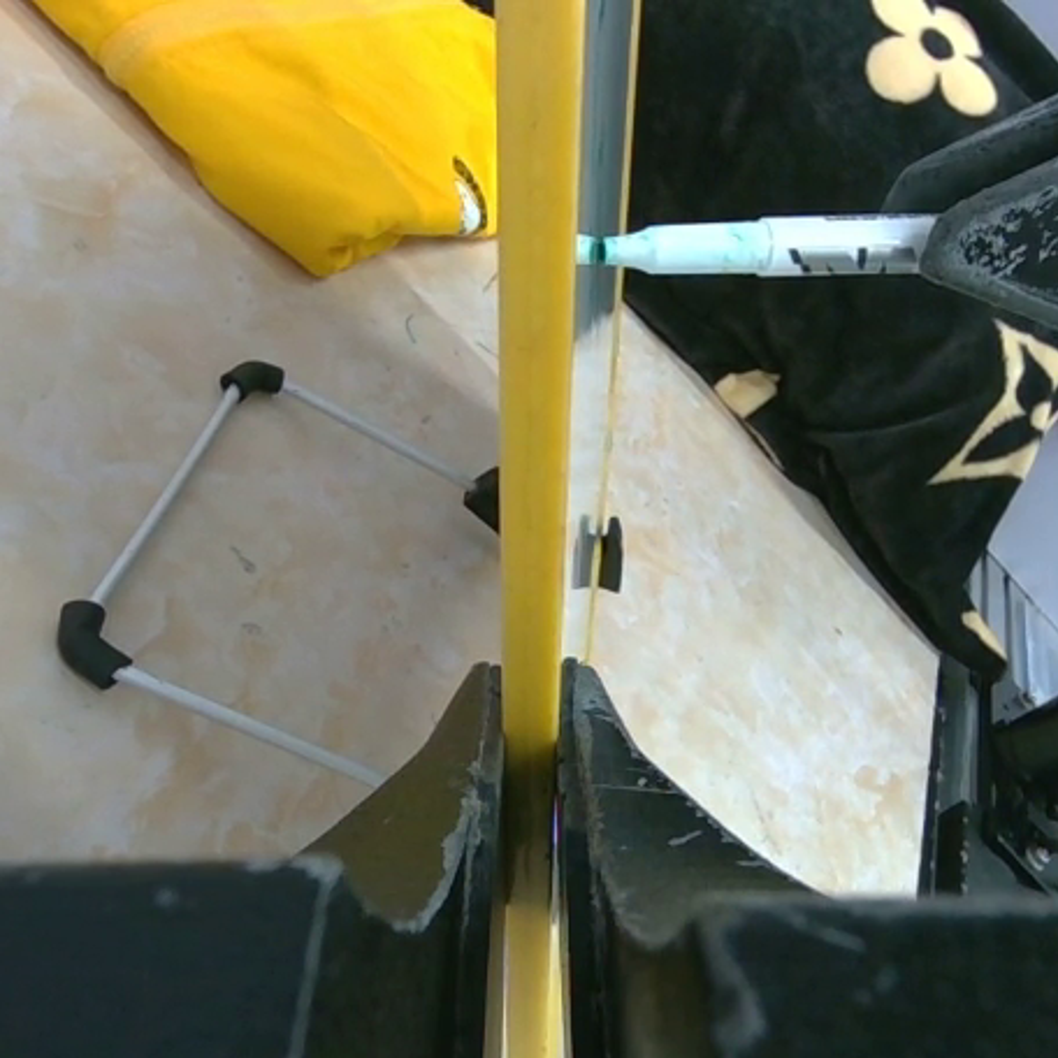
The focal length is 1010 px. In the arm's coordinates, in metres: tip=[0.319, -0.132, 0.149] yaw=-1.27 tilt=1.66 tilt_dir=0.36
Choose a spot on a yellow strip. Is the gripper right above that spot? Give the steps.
Yellow strip: at (539, 121)
Where the gripper would land: (174, 1009)
Offset right in the image ~ -0.049 m, ignoring height (the point only appears right of the landing spot because of the viewpoint)
Offset up in the image ~ -0.013 m, ignoring height (the point only appears above the landing spot because of the viewpoint)
Image right, in the arm's axes = (cos(yaw), sin(yaw)) = (cos(-1.27), sin(-1.27)) = (0.296, -0.955)
Image up, in the arm's axes = (-sin(yaw), cos(yaw)) = (0.955, 0.296)
Move = offset right * image right + offset up * image up = -0.049 * (0.296, -0.955) + (-0.013) * (0.955, 0.296) = (-0.027, 0.043) m
Goal = tip + move = (0.319, -0.132) + (-0.027, 0.043) = (0.292, -0.089) m
Length of the move = sqrt((-0.027)**2 + 0.043**2) = 0.051 m
Lined up (within 0.02 m)? 0.051 >= 0.02, so no
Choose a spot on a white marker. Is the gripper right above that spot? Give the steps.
White marker: at (778, 244)
Where the gripper would land: (174, 1009)
Offset right in the image ~ 0.015 m
Offset up in the image ~ 0.070 m
Image right, in the arm's axes = (cos(yaw), sin(yaw)) = (cos(-1.27), sin(-1.27)) = (0.296, -0.955)
Image up, in the arm's axes = (-sin(yaw), cos(yaw)) = (0.955, 0.296)
Move = offset right * image right + offset up * image up = 0.015 * (0.296, -0.955) + 0.070 * (0.955, 0.296) = (0.071, 0.006) m
Goal = tip + move = (0.319, -0.132) + (0.071, 0.006) = (0.390, -0.126) m
Length of the move = sqrt(0.071**2 + 0.006**2) = 0.071 m
Lined up (within 0.02 m)? 0.071 >= 0.02, so no
